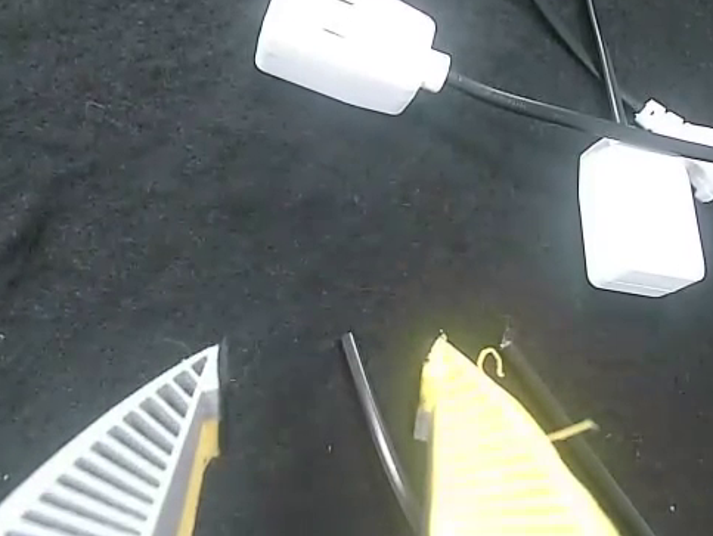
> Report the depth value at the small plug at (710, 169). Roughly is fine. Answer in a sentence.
Its depth is about 24 cm.
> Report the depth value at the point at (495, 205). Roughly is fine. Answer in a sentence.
Its depth is about 22 cm.
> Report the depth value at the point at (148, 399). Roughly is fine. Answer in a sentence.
Its depth is about 11 cm.
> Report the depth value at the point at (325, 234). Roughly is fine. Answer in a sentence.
Its depth is about 20 cm.
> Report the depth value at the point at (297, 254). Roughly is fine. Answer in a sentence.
Its depth is about 19 cm.
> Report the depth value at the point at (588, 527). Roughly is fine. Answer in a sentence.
Its depth is about 9 cm.
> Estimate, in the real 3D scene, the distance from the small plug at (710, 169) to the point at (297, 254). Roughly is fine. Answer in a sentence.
The distance is about 15 cm.
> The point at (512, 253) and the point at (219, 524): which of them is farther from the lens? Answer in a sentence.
The point at (512, 253) sits farther back.
